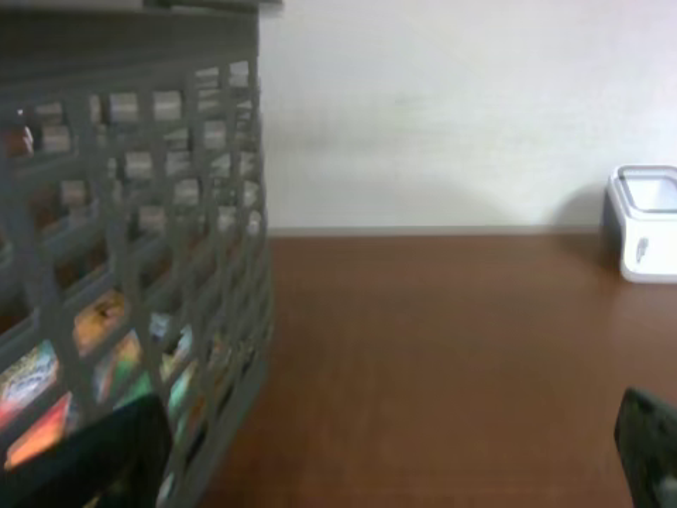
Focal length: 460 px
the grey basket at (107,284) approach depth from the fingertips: 7 cm
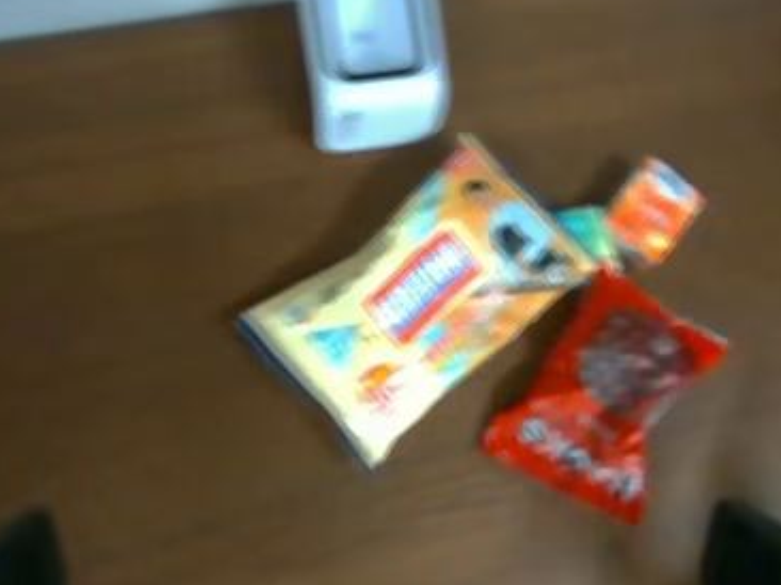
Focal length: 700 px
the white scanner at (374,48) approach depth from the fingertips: 44 cm
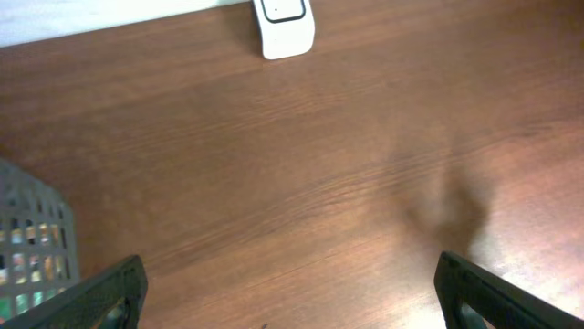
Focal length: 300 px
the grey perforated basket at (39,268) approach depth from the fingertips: 15 cm
